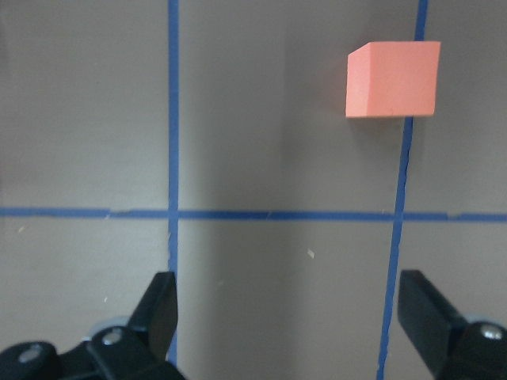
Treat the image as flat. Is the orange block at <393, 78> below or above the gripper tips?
above

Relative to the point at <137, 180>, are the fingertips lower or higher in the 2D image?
lower

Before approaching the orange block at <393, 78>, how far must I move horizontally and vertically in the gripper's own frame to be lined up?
right by 9.8 cm, up by 9.7 cm

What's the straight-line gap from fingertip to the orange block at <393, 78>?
22.8 cm

